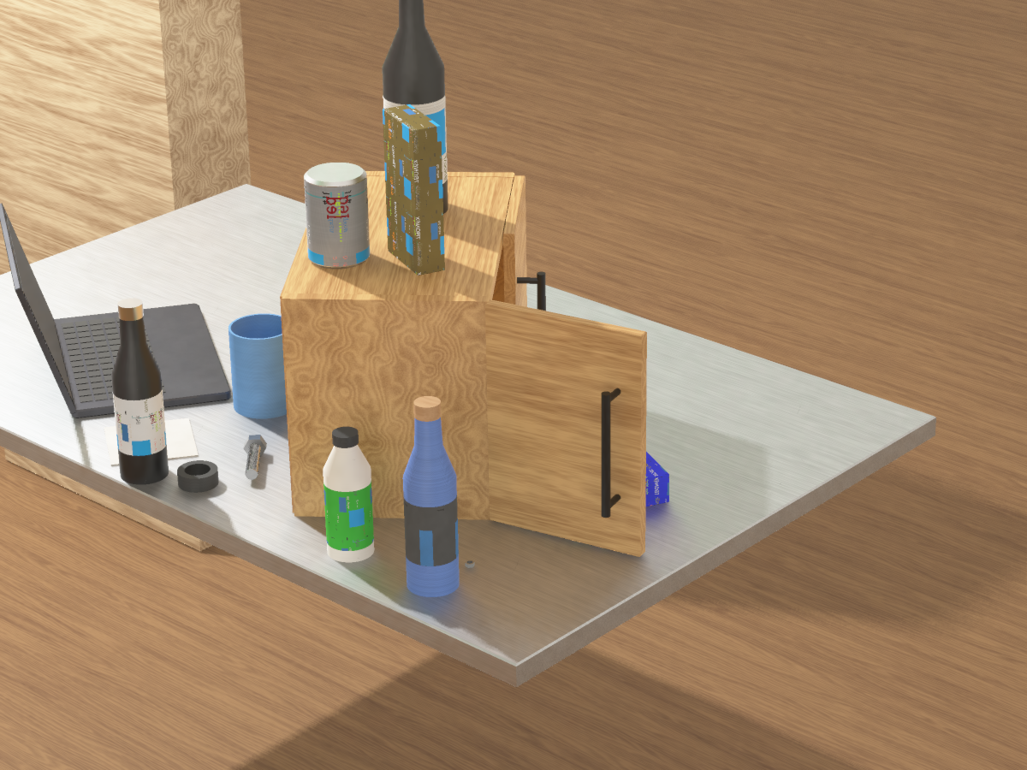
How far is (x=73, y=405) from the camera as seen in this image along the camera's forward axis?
3.37 metres

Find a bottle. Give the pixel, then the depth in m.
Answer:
[430,507], 2.902 m

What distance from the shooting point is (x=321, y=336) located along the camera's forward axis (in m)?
3.03

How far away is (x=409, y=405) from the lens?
10.033 ft

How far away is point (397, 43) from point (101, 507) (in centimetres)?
178.8

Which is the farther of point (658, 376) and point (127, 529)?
point (127, 529)

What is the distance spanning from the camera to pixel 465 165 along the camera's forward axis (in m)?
6.28

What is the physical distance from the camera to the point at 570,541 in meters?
3.06

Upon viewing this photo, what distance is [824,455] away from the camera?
3256 millimetres

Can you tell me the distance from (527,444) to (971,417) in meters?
2.14

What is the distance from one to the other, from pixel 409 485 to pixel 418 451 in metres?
0.04

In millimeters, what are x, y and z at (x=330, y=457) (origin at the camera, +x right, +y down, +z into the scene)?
(-210, 83, 2992)

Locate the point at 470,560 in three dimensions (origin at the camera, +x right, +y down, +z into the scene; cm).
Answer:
(-5.0, 20.3, 301.6)

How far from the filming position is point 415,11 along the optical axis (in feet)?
10.30

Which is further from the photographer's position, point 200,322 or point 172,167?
point 172,167

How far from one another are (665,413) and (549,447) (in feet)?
1.25

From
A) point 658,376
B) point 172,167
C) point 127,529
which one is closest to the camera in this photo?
point 658,376

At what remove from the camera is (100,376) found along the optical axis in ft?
11.39
